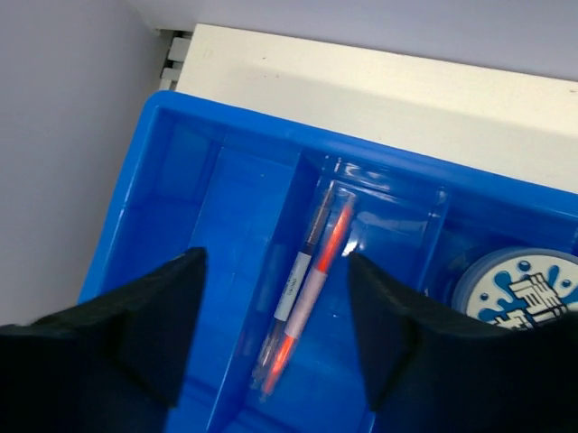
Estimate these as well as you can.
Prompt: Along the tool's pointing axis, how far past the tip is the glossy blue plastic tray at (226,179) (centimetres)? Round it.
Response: 11 centimetres

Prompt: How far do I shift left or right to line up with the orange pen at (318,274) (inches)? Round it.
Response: right by 1 inch

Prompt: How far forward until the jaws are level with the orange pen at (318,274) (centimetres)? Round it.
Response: 4 centimetres

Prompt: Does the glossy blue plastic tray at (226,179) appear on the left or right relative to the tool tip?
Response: left

